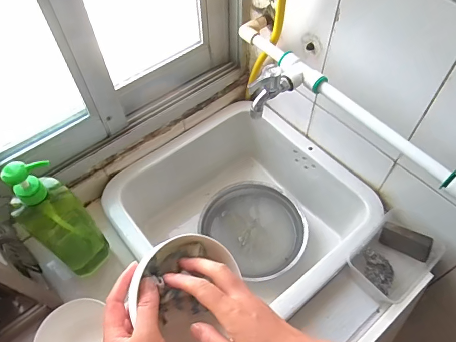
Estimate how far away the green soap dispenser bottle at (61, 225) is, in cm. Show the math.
Opposite edges: (9, 162), (94, 271)
Physical size ≈ 22.1 cm
Size in pixels = sqrt((94 - 9)^2 + (271 - 162)^2) = 138 px
Focal length ≈ 370 px
Distance = focal length * physical size / size in pixels = 370 * 22.1 / 138 = 59.3 cm
